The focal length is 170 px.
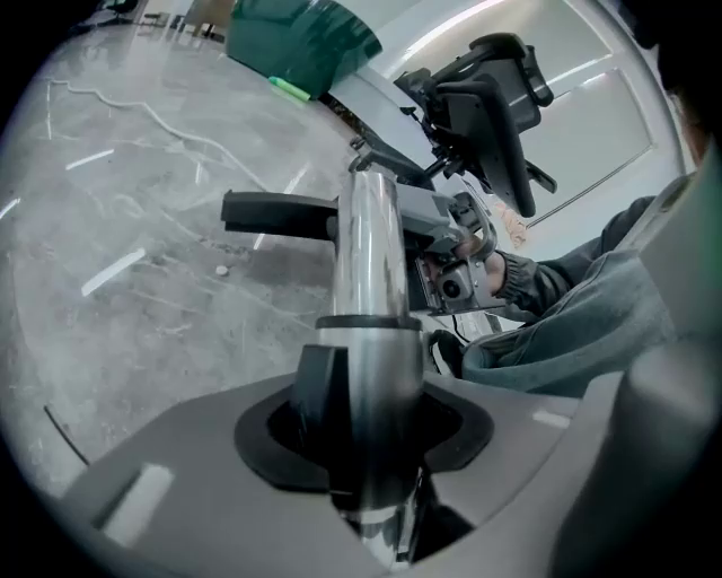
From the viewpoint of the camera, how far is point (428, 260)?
0.18m

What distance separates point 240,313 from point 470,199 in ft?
0.79

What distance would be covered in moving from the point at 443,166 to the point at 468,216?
62.7 centimetres

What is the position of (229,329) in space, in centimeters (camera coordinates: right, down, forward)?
(-10.7, 3.5, 11.9)

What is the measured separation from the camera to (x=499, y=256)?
163mm

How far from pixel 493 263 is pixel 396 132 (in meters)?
1.21

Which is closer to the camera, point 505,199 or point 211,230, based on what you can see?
point 211,230

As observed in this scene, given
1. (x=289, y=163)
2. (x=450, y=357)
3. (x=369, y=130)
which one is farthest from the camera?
(x=369, y=130)

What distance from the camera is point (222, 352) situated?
4.25 inches

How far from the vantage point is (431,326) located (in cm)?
37.8

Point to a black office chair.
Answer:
(485, 134)

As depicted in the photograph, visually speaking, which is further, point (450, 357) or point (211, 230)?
point (450, 357)

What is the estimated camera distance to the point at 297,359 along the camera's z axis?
15.0cm

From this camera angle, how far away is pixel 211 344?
0.341ft

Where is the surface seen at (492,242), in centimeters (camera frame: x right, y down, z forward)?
(12.3, -4.1, 13.1)

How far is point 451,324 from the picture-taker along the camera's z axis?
0.48 meters

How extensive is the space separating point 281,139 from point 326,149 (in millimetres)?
180

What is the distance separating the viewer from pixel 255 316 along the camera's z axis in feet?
0.46
